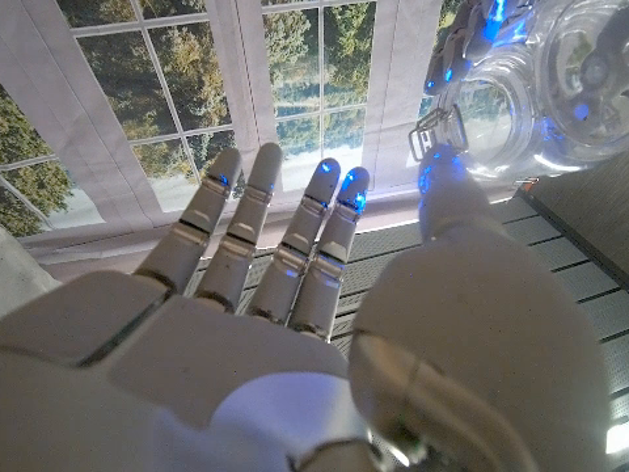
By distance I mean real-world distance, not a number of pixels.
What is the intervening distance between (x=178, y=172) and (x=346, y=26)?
48.3 cm

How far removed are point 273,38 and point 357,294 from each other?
1.236 meters

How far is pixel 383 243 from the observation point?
1.761 metres

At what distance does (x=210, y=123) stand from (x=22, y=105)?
1.103 ft

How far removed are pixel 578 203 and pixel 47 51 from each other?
7.849 feet

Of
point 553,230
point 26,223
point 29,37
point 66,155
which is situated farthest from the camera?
point 553,230

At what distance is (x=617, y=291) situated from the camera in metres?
1.613

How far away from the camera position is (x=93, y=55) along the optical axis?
0.527 metres

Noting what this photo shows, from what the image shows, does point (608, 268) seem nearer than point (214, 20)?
No

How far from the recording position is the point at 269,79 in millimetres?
639

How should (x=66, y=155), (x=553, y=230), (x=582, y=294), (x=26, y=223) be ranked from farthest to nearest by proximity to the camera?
(x=553, y=230), (x=582, y=294), (x=26, y=223), (x=66, y=155)

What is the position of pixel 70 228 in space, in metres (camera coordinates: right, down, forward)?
(-0.637, -0.017, 0.743)

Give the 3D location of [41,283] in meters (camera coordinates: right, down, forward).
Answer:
(-0.785, 0.127, 0.811)

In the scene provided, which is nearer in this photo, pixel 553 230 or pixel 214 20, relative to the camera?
pixel 214 20

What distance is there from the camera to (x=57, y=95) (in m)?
0.548

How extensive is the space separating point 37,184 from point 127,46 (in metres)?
0.373

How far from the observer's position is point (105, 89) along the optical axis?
22.28 inches

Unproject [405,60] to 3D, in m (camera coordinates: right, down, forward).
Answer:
(0.207, -0.368, 0.692)

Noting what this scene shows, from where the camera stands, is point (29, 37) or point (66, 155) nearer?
point (29, 37)

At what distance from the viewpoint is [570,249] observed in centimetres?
178.0

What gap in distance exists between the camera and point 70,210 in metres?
0.711

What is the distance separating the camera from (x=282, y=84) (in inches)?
25.63

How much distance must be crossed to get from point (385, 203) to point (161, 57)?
0.697 m
